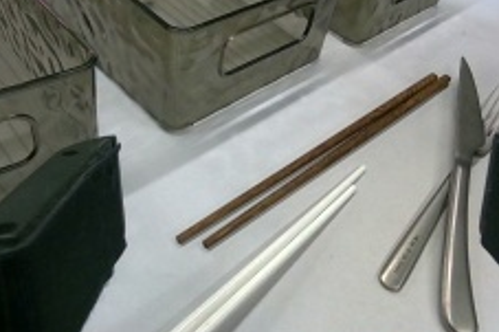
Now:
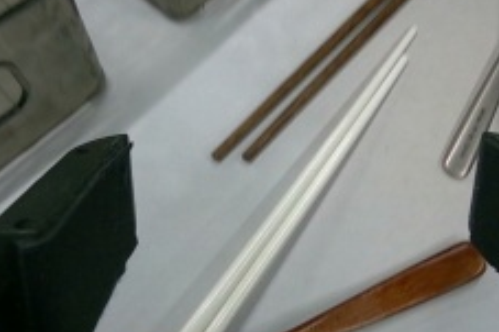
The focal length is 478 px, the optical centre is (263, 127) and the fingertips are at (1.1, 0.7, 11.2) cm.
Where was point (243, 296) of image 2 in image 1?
out of view
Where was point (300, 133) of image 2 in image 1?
[256, 232]
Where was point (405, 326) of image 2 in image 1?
out of view
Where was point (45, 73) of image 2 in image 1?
[57, 135]
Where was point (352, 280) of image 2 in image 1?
out of view
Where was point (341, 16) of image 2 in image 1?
[304, 149]
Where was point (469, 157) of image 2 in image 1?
[404, 272]
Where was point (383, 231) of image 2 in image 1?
[320, 327]
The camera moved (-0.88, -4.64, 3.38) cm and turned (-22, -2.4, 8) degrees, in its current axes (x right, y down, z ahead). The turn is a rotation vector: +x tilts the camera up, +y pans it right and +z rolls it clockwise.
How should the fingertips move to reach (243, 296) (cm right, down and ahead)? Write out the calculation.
Match in image 1: out of view, so can't triangulate
Depth by eye ≈ 19.2 cm
Right of the camera = (x − centre x) × depth ÷ focal length = (243 − 263) × 19.2 ÷ 478 = -0.8 cm
Down from the camera = (y − centre y) × depth ÷ focal length = (296 − 127) × 19.2 ÷ 478 = 6.8 cm
From the fingertips = (right, down, depth) − fingertips = (-0.8, 6.8, 19.2) − (1.1, 0.7, 11.2) = (-1.9, 6.1, 8.0) cm
Between the fingers? no
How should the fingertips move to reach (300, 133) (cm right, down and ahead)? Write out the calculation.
Match in image 1: (256, 232)
Lens distortion: small
With the camera's turn undone = (256, 232) rotated by (22, 2.4, -8) degrees = (278, 45)
Parallax in y = 45 − 133 = -88 px
Pixels from centre = 45 − 127 = -82 px
Depth = (focal length × move down − pixels from centre × move ahead) ÷ parallax = (478 × (-4.64) − (-82) × 3.38) ÷ (-88) = (-2217.92 − (-277.16)) ÷ (-88) = -1940.76 ÷ (-88) = 22.1 cm
Right of the camera = (x − centre x) × depth ÷ focal length = (300 − 263) × 22.1 ÷ 478 = 1.7 cm
Down from the camera = (y − centre y) × depth ÷ focal length = (133 − 127) × 22.1 ÷ 478 = 0.3 cm
From the fingertips = (right, down, depth) − fingertips = (1.7, 0.3, 22.1) − (1.1, 0.7, 11.2) = (0.6, -0.4, 10.9) cm
Between the fingers? no
